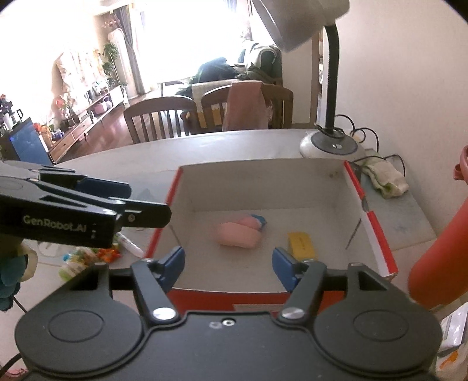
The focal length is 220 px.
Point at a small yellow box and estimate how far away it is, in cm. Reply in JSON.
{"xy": [301, 245], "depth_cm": 28.2}
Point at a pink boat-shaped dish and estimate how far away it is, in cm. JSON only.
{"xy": [238, 233], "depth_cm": 32.1}
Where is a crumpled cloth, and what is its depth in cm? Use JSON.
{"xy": [386, 179], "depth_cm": 39.8}
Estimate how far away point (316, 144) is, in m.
0.493
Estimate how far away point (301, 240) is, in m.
0.291
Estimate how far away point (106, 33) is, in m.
2.998
